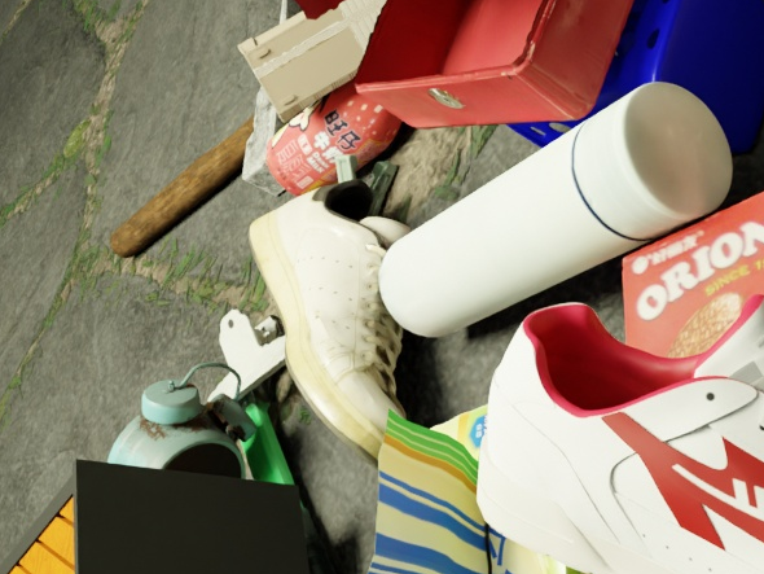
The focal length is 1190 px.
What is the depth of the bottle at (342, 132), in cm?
87.6
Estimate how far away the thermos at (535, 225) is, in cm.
62.4
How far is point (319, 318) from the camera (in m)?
0.715
